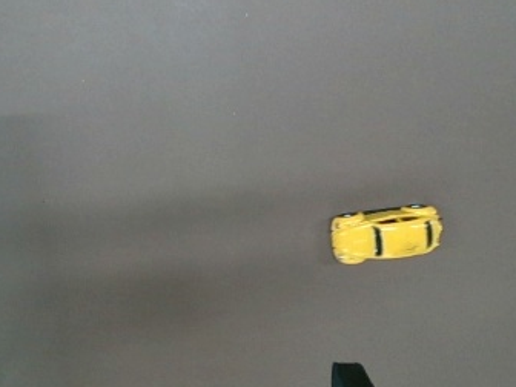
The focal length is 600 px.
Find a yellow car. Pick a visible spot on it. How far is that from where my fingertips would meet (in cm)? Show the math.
Where the fingertips would meet: at (157, 373), depth ≈ 16.4 cm
Yellow car: at (410, 229), depth ≈ 51.6 cm
Forward = object depth − fingertip depth = 51.6 − 16.4 = 35.2 cm
Right of the fingertips ≈ 19.8 cm
Down from the fingertips ≈ 0.9 cm
Total distance = √(forward² + right² + down²) = √(35.2² + 19.8² + 0.9²) = 40.4 cm
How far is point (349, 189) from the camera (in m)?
0.577
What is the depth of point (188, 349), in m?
0.598
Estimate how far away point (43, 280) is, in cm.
58.5
